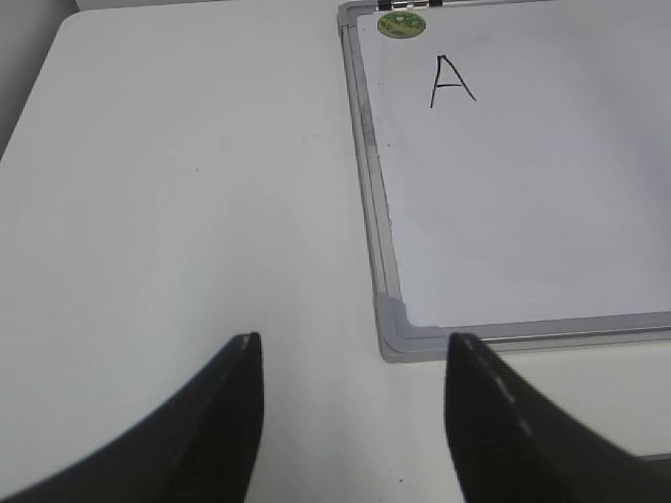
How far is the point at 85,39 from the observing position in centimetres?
61.7

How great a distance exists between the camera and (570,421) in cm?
8.1

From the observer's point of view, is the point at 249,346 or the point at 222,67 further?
the point at 222,67

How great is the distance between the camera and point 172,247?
429 millimetres

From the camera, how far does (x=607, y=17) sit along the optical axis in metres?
0.601

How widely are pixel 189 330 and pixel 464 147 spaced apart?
0.293 metres

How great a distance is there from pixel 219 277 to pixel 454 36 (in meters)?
0.389

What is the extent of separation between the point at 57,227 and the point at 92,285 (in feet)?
0.246

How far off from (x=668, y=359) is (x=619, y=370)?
1.43 inches

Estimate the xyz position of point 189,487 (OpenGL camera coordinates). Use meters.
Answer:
(-0.020, -0.034, -0.070)

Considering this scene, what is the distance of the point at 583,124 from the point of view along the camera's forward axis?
49.6 centimetres

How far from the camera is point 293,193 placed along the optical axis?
1.513 ft

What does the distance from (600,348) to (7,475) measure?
401 mm

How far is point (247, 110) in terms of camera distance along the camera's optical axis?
531 mm

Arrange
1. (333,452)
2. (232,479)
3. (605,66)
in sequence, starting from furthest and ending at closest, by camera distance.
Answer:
(605,66)
(333,452)
(232,479)

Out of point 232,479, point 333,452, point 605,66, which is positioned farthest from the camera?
point 605,66

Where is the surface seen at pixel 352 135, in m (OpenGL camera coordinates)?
(0.017, 0.096, -0.503)

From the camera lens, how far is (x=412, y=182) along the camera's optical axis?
459mm

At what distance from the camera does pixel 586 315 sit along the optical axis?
376mm

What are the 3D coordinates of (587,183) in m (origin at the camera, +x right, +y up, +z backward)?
(0.219, 0.044, -0.451)

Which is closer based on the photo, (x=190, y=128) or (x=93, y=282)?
(x=93, y=282)

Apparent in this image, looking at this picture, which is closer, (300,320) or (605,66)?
(300,320)

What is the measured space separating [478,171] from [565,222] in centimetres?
8.6
